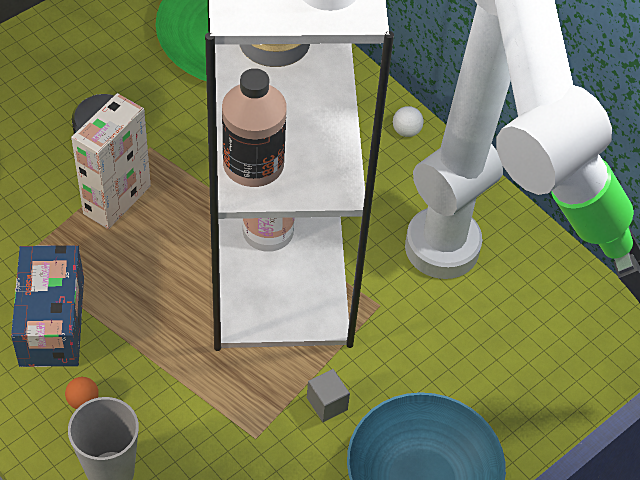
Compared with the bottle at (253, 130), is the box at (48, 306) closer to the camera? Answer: No.
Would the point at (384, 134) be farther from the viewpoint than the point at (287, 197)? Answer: Yes.
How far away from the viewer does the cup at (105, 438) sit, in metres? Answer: 1.61
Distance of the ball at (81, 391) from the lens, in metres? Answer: 1.64
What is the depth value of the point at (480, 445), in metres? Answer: 1.64
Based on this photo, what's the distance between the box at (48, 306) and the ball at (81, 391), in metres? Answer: 0.11
